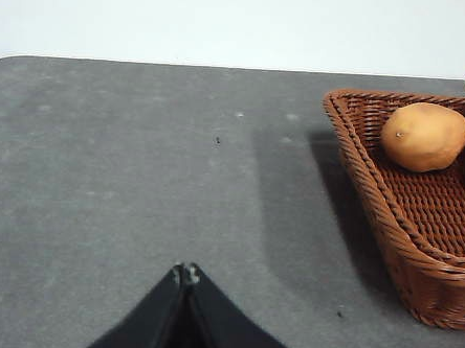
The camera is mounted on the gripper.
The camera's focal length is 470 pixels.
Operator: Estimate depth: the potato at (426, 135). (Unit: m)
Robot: It's about 0.41 m away.
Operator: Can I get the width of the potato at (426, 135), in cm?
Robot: 7 cm, roughly.
